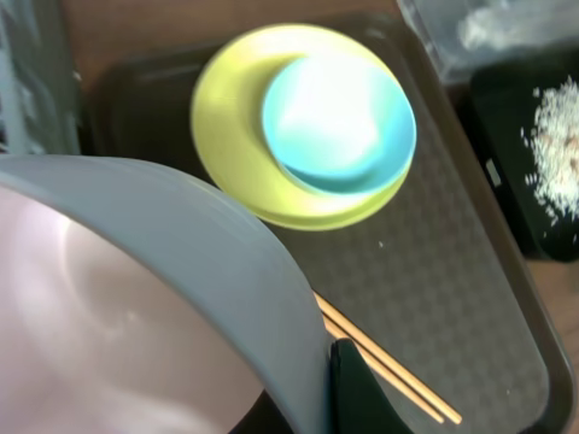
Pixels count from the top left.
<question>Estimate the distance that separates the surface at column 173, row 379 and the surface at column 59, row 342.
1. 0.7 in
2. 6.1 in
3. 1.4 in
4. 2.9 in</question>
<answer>3. 1.4 in</answer>
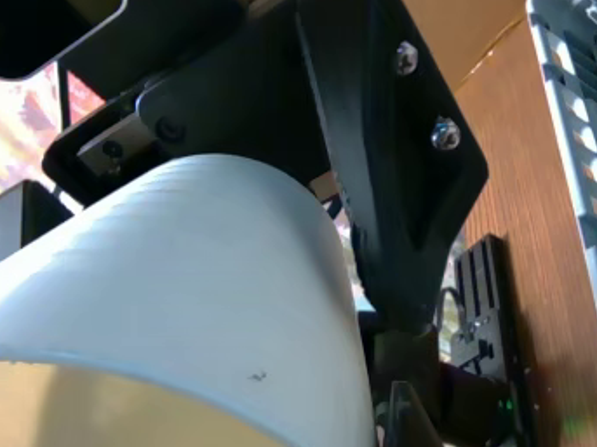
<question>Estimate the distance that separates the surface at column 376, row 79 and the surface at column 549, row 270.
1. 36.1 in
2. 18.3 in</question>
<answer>2. 18.3 in</answer>
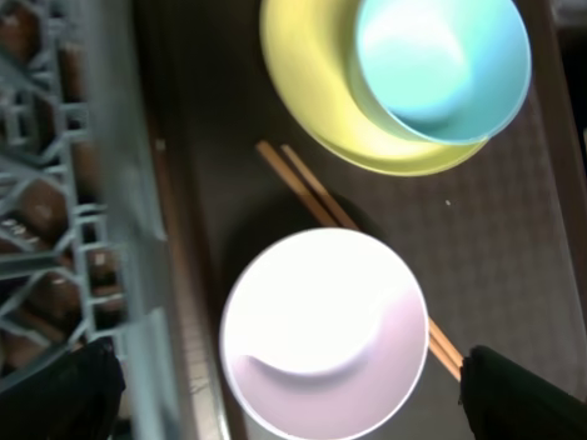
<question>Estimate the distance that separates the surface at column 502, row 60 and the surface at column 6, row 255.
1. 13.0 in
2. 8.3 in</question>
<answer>1. 13.0 in</answer>
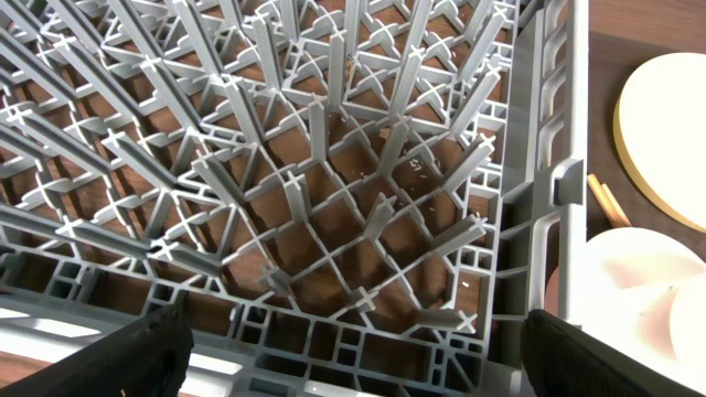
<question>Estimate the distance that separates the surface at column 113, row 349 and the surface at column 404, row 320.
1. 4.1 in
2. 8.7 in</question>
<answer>2. 8.7 in</answer>
